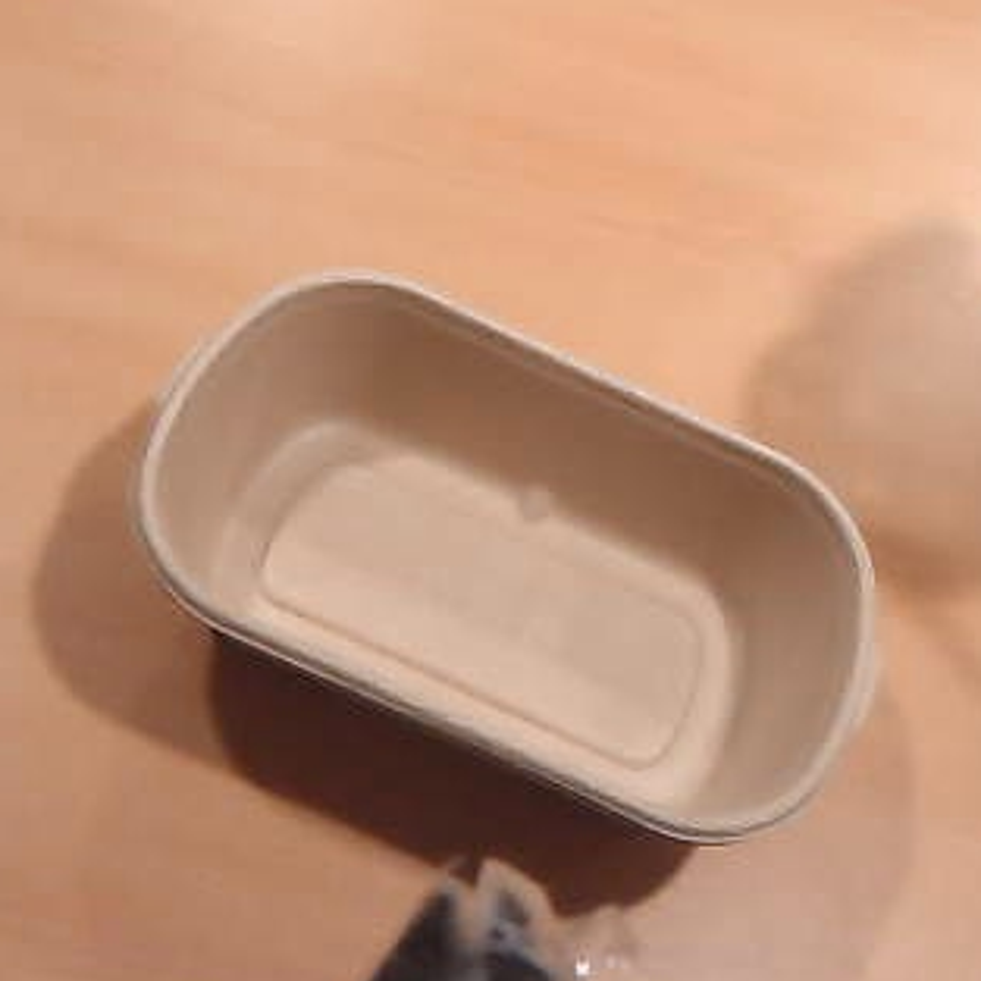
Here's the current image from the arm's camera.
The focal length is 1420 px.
Estimate the physical length of the beige tray from the picture. (Unit: mm)
It's about 187 mm long.
Please tell me the depth of the beige tray as seen from the camera. (Unit: mm)
The beige tray sits about 407 mm away.
